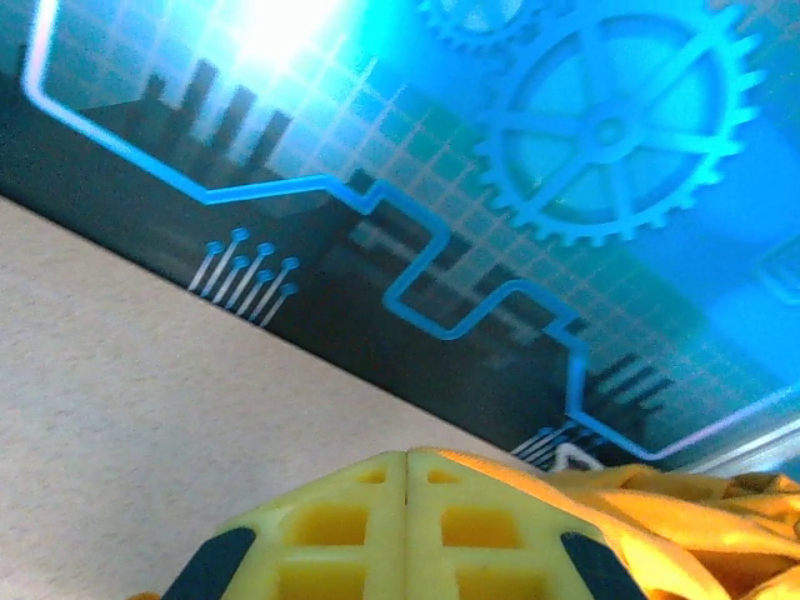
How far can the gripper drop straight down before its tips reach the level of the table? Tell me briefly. I'd estimate 454 millimetres.
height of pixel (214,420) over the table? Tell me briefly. Its height is 0 millimetres.
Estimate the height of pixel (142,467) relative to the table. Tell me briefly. It's 0 millimetres up.
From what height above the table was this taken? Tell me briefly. The camera is at 523 millimetres.
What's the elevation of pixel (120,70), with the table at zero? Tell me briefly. Its height is 229 millimetres.
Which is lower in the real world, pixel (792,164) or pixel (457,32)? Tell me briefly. Pixel (457,32) is lower.
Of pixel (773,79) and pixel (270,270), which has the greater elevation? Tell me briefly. It's pixel (773,79).
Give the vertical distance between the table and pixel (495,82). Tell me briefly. It's 451 millimetres up.
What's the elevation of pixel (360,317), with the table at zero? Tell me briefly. It's 103 millimetres up.
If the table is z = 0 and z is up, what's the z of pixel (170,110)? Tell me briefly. It's 220 millimetres up.
